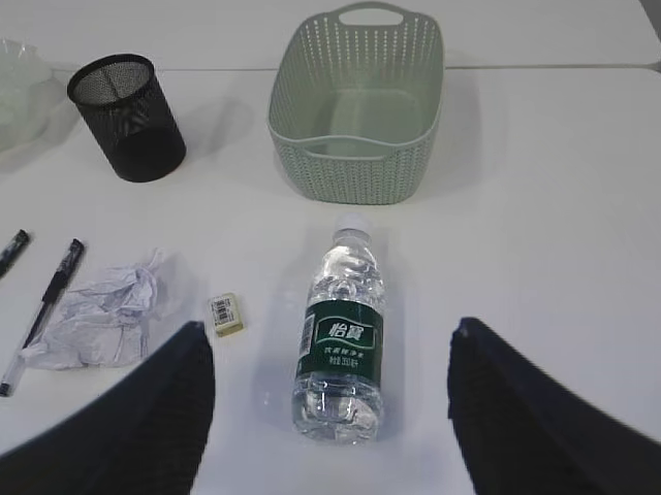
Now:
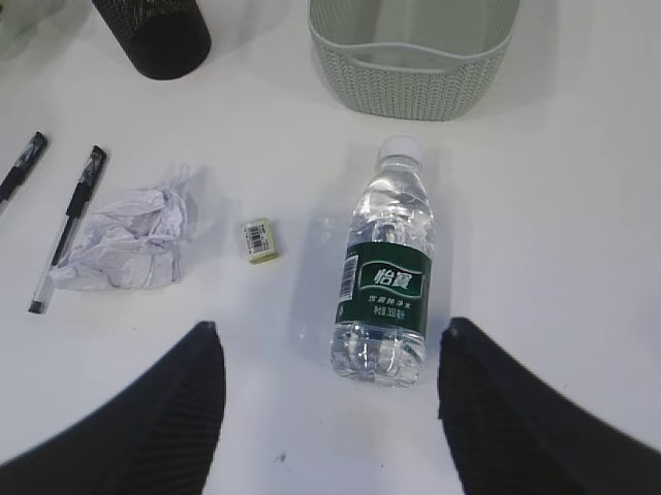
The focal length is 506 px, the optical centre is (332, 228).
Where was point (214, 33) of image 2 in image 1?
[188, 143]
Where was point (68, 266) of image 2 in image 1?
[41, 343]
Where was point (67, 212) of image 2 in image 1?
[43, 299]
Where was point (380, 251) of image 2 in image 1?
[335, 307]
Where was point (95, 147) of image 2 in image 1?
[74, 240]
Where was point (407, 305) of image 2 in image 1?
[360, 355]
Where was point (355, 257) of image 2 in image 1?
[312, 315]
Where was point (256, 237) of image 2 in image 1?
[222, 310]
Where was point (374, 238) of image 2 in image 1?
[329, 298]
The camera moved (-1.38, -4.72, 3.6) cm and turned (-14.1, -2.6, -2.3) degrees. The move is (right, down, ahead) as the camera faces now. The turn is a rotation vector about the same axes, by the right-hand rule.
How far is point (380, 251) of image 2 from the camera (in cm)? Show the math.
Same point in image 1: (335, 307)
Lens distortion: small
Corrected for the turn = (335, 307) rotated by (14.1, 2.6, 2.3) degrees = (357, 182)
Shift in y = 182 − 251 = -69 px
Pixels from centre = 182 − 228 = -46 px
Depth = (focal length × move down − pixels from centre × move ahead) ÷ shift = (506 × (-4.72) − (-46) × 3.6) ÷ (-69) = (-2388.32 − (-165.6)) ÷ (-69) = -2222.72 ÷ (-69) = 32.2 cm
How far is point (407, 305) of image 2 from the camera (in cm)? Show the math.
Same point in image 1: (360, 355)
Lens distortion: small
Corrected for the turn = (360, 355) rotated by (14.1, 2.6, 2.3) degrees = (379, 230)
Shift in y = 230 − 305 = -75 px
Pixels from centre = 230 − 228 = 2 px
Depth = (focal length × move down − pixels from centre × move ahead) ÷ shift = (506 × (-4.72) − 2 × 3.6) ÷ (-75) = (-2388.32 − 7.2) ÷ (-75) = -2395.52 ÷ (-75) = 31.9 cm
